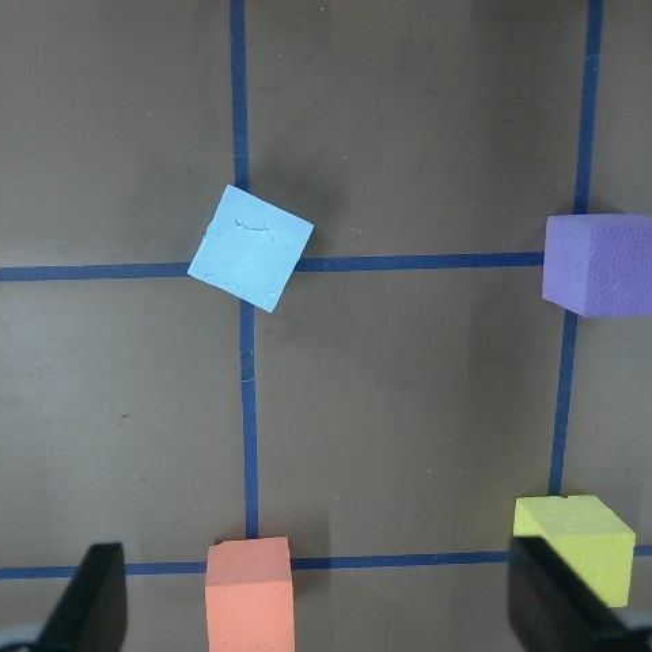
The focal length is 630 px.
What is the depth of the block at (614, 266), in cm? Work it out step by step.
Physical size ≈ 6.3 cm
Endpoints: (614, 215), (614, 315)
Size in pixels = 315 − 215 = 100 px
Distance = focal length × physical size / size in pixels = 630 × 6.3 / 100 = 39.7 cm
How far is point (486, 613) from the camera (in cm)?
51.5
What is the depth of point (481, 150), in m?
0.432
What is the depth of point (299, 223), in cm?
38.4
